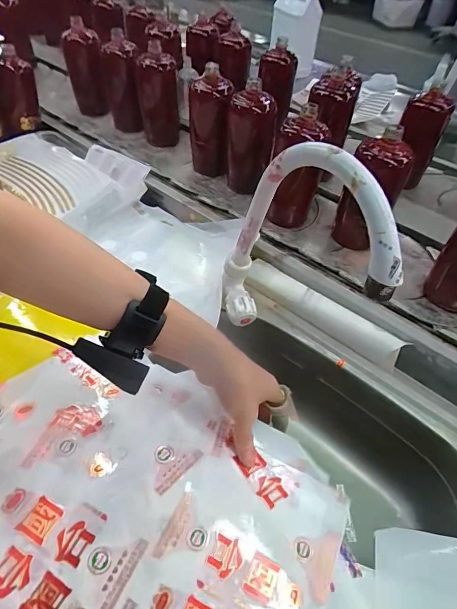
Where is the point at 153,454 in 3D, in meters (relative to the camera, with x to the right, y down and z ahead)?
(-0.078, 0.157, 0.395)

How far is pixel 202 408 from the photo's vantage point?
44.4 cm

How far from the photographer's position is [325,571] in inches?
13.60

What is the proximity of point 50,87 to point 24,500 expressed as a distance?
4.009 ft

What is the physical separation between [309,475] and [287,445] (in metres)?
0.039

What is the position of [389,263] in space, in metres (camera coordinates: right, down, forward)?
(0.126, -0.032, 0.295)

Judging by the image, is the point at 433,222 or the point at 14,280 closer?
the point at 14,280

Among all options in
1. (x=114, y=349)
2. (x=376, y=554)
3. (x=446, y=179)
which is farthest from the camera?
(x=446, y=179)

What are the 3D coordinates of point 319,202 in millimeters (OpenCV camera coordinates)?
(179, -202, 743)

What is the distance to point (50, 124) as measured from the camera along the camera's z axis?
2.824ft

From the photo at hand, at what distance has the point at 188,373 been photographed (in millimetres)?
474

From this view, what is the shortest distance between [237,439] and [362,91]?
1134 mm

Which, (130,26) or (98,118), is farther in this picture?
(130,26)

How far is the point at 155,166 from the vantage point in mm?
772

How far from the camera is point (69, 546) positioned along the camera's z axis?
0.332m

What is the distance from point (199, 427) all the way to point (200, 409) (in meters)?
0.023

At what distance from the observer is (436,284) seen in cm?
57.7

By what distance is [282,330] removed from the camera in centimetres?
56.4

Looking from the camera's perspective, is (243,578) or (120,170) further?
(120,170)

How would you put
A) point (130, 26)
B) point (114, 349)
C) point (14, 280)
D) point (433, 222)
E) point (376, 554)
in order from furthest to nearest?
1. point (130, 26)
2. point (433, 222)
3. point (376, 554)
4. point (114, 349)
5. point (14, 280)

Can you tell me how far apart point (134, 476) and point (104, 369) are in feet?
0.391

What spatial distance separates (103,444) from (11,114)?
749mm

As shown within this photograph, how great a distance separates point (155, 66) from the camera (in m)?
0.752
